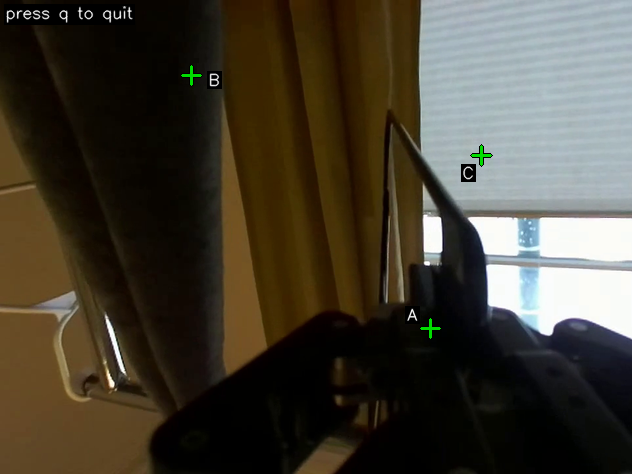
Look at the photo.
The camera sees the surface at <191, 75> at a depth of 14.8 centimeters.
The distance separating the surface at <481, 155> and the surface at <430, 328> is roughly 110.2 centimeters.
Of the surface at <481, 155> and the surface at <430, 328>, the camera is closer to the surface at <430, 328>.
